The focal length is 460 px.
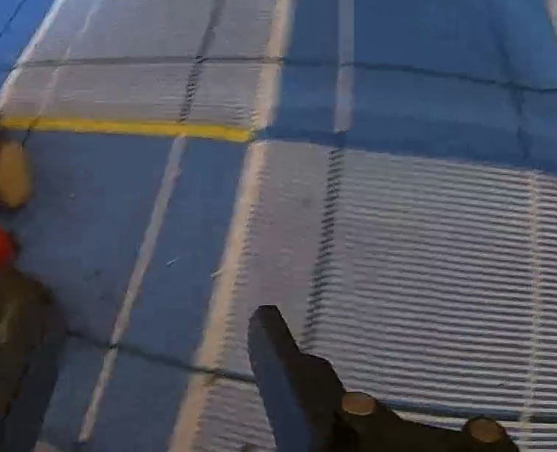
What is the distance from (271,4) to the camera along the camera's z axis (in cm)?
25.2

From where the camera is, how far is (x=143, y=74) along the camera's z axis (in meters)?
0.241

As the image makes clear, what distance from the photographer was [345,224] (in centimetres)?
19.3

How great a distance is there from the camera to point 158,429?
0.531ft

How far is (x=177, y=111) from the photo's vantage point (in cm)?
22.6

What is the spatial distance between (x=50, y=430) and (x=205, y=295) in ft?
0.295

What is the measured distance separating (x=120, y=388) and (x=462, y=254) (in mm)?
151

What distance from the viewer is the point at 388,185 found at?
0.197 m

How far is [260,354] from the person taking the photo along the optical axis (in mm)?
109

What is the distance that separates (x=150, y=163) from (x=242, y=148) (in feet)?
0.152

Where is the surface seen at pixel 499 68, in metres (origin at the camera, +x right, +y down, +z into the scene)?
(0.125, -0.079, 0.216)

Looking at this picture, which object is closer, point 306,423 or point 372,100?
point 306,423

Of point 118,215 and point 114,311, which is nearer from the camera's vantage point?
point 114,311

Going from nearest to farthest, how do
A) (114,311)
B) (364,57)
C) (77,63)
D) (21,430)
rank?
(21,430), (114,311), (364,57), (77,63)

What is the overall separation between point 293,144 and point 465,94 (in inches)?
3.73

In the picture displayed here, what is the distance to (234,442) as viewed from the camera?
0.158m

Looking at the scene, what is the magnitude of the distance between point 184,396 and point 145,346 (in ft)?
0.089

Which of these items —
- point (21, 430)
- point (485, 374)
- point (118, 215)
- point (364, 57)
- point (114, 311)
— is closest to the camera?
point (21, 430)

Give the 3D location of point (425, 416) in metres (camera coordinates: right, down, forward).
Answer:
(0.059, 0.071, 0.157)

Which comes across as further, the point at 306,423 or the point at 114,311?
the point at 114,311

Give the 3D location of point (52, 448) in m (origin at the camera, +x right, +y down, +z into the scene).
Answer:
(-0.089, 0.097, 0.158)

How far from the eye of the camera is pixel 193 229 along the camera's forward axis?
7.81 inches

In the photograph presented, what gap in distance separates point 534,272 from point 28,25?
1.174ft
